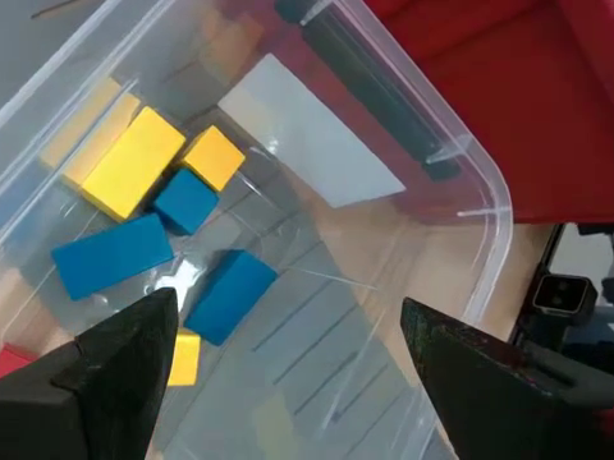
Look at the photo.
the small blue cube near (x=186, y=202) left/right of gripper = left
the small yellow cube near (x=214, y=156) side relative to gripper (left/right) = left
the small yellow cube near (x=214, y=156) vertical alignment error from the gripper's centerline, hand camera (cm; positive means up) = 1.1
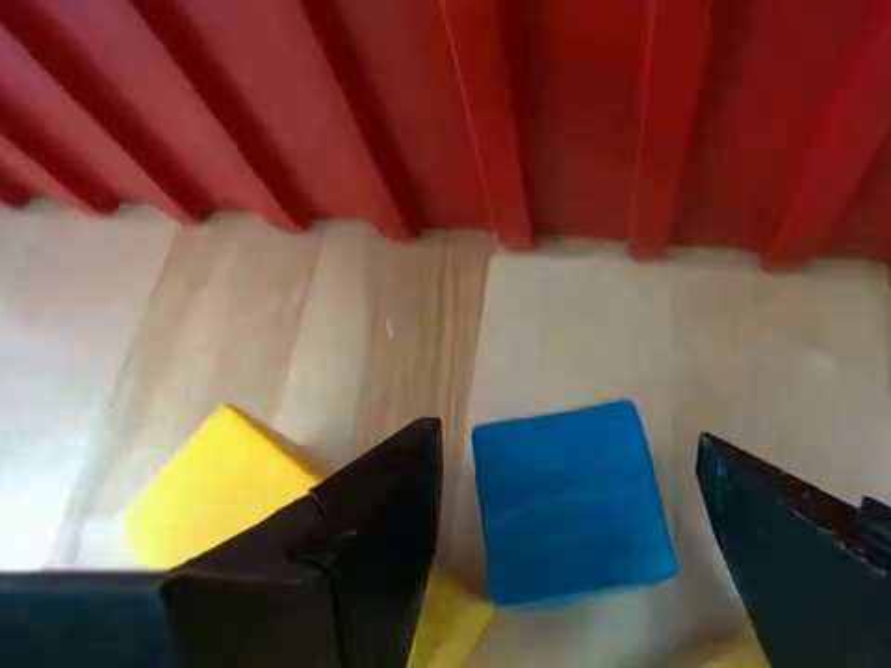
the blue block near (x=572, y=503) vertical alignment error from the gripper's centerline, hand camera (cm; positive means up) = -0.6
